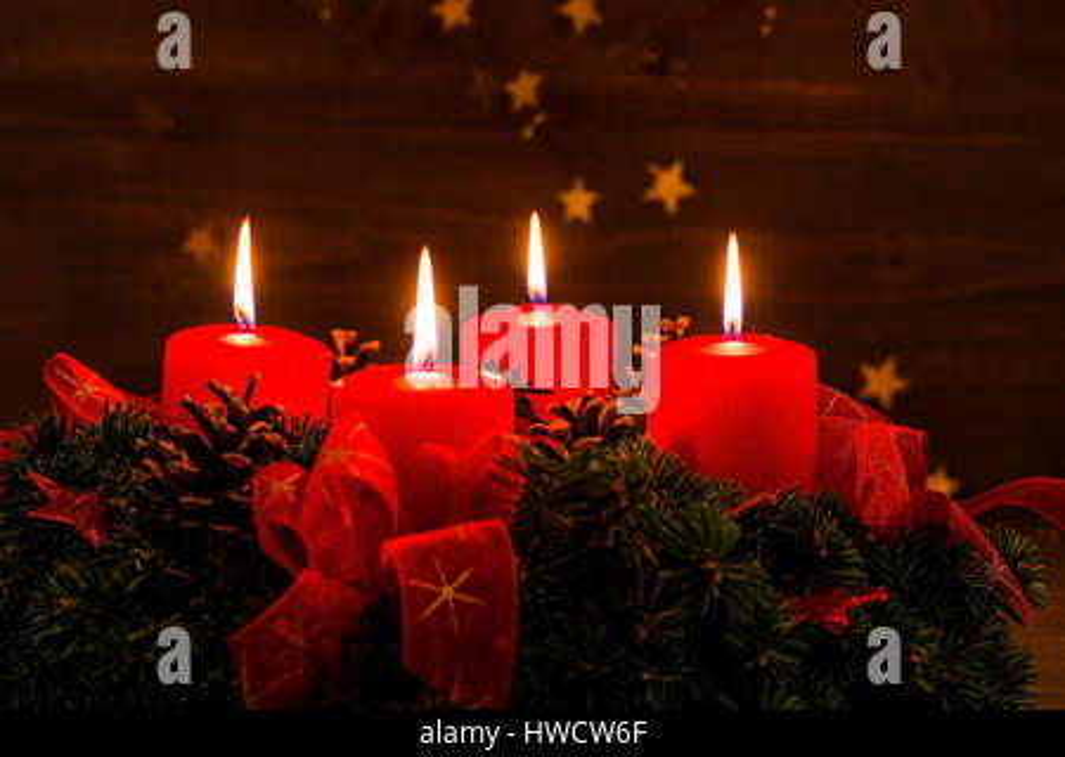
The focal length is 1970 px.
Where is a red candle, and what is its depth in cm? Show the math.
Position in the image: (424, 400)
Edges: (422, 251), (427, 523)
Apparent size = sqrt((427 - 422)^2 + (523 - 251)^2) = 272 px
Physical size: about 10.6 cm
Depth = focal length * physical size / apparent size = 1970 * 10.6 / 272 = 76.8 cm
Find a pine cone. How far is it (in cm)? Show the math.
Position in the image: (214, 460)
Edges: (162, 516), (268, 405)
Apparent size = sqrt((268 - 162)^2 + (516 - 405)^2) = 153 px
Physical size: about 6.0 cm
Depth = focal length * physical size / apparent size = 1970 * 6.0 / 153 = 77.3 cm
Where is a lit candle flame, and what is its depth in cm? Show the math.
Position in the image: (424, 318)
Edges: (422, 370), (427, 247)
Apparent size = sqrt((427 - 422)^2 + (370 - 247)^2) = 123 px
Physical size: about 5.0 cm
Depth = focal length * physical size / apparent size = 1970 * 5.0 / 123 = 80.1 cm
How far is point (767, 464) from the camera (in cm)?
83.2
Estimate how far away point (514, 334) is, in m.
0.917
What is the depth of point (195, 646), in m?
0.733
